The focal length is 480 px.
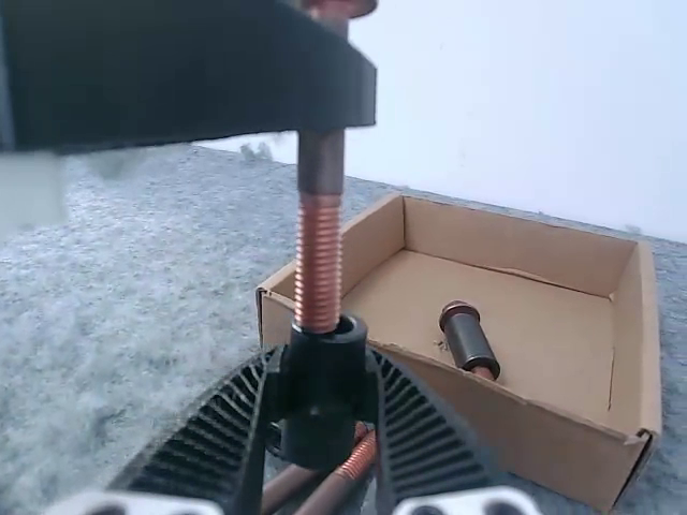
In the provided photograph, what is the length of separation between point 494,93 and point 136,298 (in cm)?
30.4

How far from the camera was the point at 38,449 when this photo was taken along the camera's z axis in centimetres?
17.8

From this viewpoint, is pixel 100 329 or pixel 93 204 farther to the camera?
pixel 93 204

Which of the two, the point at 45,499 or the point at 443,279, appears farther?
the point at 443,279

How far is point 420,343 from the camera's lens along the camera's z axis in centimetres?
25.2

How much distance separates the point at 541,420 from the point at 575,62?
29.0cm

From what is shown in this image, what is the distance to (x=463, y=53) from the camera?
1.264 ft

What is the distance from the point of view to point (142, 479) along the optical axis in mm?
77

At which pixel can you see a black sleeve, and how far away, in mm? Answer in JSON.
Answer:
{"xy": [321, 380], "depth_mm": 107}

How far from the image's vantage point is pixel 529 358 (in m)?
0.243

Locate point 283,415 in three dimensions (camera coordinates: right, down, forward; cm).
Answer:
(-1.6, 3.6, 11.0)

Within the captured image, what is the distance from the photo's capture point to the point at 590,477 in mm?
169

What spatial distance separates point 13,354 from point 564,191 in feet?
1.267

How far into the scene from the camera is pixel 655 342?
20.2cm

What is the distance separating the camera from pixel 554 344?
254mm

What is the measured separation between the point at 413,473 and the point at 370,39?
0.398 m

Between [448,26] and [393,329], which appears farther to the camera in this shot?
[448,26]

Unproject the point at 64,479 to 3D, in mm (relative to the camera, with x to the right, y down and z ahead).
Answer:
(-101, 77, 168)
